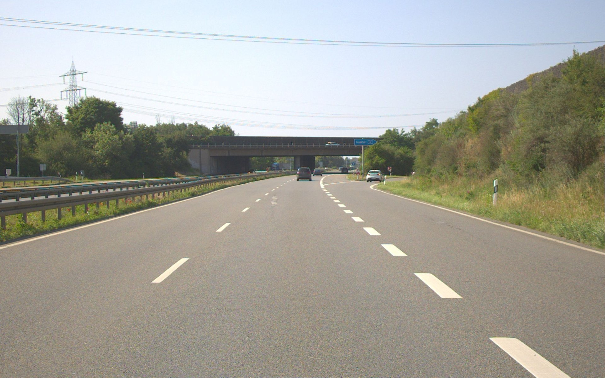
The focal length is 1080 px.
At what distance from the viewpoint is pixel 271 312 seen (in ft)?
37.1

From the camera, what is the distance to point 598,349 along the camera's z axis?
917 cm

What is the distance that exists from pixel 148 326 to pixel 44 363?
205 centimetres

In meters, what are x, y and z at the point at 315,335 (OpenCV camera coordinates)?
(0.14, 1.36, 9.77)

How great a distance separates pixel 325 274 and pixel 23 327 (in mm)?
6211

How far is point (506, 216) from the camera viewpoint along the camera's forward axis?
108ft

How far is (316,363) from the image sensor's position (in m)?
8.31

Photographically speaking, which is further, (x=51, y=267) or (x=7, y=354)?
(x=51, y=267)

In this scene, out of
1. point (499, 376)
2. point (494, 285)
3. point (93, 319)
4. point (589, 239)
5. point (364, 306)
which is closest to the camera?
point (499, 376)

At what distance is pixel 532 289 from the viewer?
13.7m

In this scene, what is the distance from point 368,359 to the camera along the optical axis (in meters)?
8.52

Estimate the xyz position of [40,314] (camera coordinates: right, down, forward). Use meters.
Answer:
(-2.62, 1.29, 10.87)

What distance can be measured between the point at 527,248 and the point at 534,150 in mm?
25524

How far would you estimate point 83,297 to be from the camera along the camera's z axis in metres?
12.4

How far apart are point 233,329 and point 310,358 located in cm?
162

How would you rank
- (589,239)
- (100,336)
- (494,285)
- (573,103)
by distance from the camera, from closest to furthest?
(100,336), (494,285), (589,239), (573,103)

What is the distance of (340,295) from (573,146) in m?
28.6

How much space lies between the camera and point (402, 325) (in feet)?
34.4

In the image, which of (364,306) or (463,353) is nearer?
(463,353)

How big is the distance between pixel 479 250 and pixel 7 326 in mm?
11591

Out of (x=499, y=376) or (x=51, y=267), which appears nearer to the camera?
(x=499, y=376)

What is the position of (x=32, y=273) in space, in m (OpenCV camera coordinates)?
(-3.75, 1.23, 15.14)

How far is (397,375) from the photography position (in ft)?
26.2
